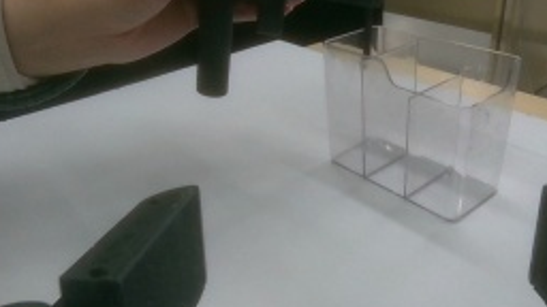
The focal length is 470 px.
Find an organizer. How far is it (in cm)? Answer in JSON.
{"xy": [404, 99], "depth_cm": 29.8}
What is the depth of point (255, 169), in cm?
38.9
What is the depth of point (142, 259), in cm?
6.7
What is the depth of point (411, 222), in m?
0.320
